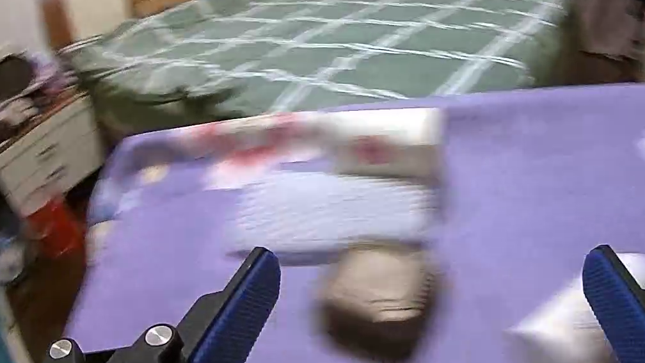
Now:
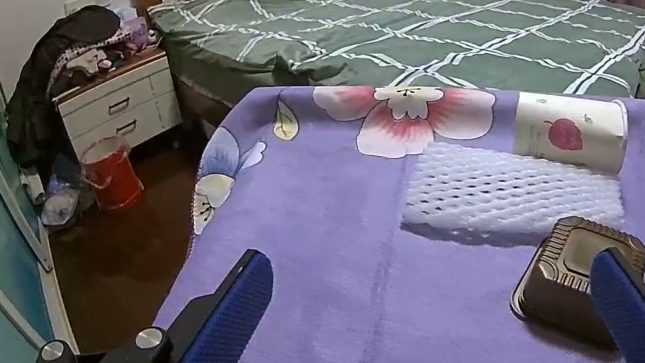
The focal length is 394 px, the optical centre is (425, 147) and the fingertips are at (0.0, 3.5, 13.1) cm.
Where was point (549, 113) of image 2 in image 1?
[360, 131]
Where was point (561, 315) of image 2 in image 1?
[345, 330]
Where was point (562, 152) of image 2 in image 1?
[376, 166]
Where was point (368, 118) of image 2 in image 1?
[219, 153]
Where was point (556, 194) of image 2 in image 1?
[361, 211]
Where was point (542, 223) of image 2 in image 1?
[346, 241]
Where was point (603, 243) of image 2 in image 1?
[387, 260]
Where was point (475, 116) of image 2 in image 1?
[314, 137]
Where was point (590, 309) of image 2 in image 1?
[368, 326]
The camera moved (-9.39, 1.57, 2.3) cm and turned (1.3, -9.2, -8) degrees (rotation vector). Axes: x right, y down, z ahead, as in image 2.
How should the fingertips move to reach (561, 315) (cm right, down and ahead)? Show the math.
Match in image 1: (345, 330)
Lens distortion: too large to triangulate
Estimated depth: about 17.6 cm
Right of the camera: about 6.8 cm
Down from the camera: about 8.4 cm
Offset = (right, down, depth) - fingertips = (6.8, 8.4, 17.6) - (0.0, 3.5, 13.1) = (6.8, 4.9, 4.5) cm
If I closed now, would that point be between the fingertips? no
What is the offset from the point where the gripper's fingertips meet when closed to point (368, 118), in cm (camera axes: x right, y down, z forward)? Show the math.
Match in image 1: (219, 153)
Lens distortion: too large to triangulate
Estimated depth: about 35.5 cm
Right of the camera = (x - centre x) * depth / focal length = (368 - 425) * 35.5 / 394 = -5.1 cm
Down from the camera = (y - centre y) * depth / focal length = (118 - 147) * 35.5 / 394 = -2.6 cm
Offset = (right, down, depth) - fingertips = (-5.1, -2.6, 35.5) - (0.0, 3.5, 13.1) = (-5.1, -6.1, 22.4) cm
If I closed now, would that point be between the fingertips? no
